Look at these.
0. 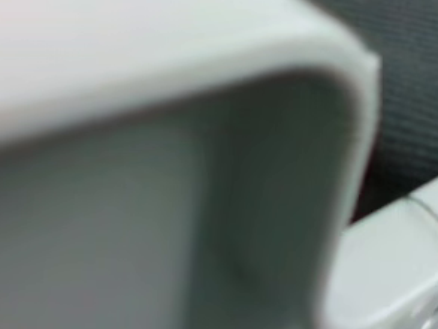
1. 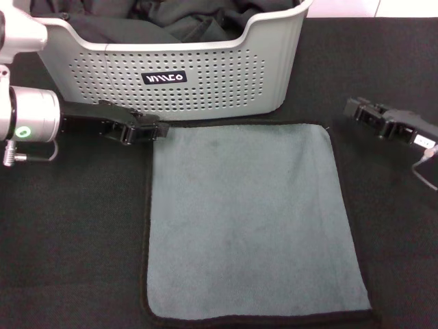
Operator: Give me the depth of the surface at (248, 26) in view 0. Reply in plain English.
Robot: Depth: 4.4 cm.
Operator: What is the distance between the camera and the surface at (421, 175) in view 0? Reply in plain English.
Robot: Approximately 10.2 cm.
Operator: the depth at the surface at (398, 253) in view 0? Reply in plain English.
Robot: Looks like 8.5 cm.
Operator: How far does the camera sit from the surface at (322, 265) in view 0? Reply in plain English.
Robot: I'd say 6.1 cm.
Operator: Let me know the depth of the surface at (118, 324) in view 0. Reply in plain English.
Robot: Roughly 6.3 cm.
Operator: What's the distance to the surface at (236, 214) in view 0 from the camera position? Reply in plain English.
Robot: Roughly 6.1 cm.
